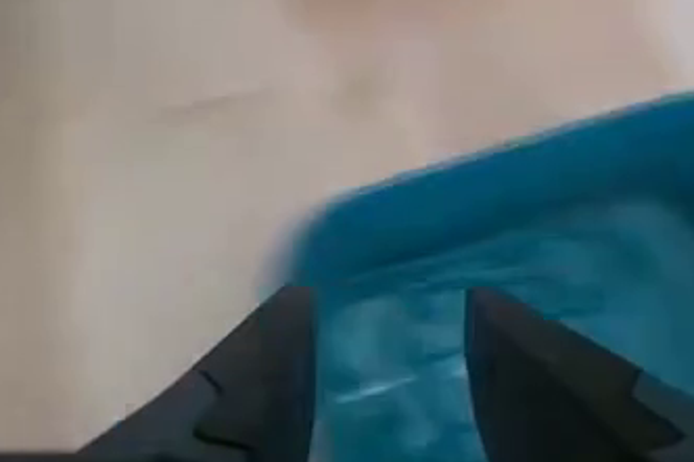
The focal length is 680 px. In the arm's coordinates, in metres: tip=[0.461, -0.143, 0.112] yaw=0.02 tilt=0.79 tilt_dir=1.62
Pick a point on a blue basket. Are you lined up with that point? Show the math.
Blue basket: at (592, 218)
Where the gripper would land if it went straight down: (376, 405)
Offset right in the picture ≈ 0.073 m
Offset up in the picture ≈ 0.060 m
Picture right, in the arm's axes = (cos(yaw), sin(yaw)) = (cos(0.02), sin(0.02)) = (1.000, 0.020)
Picture up, in the arm's axes = (-sin(yaw), cos(yaw)) = (-0.020, 1.000)
Move = offset right · picture right + offset up · picture up = 0.073 · (1.000, 0.020) + 0.060 · (-0.020, 1.000) = (0.072, 0.061) m
Target = tip + move = (0.461, -0.143) + (0.072, 0.061) = (0.533, -0.082) m
Distance to move = √(0.072² + 0.061²) = 0.094 m
Lined up (within 0.02 m)? 0.094 ≥ 0.02, so no
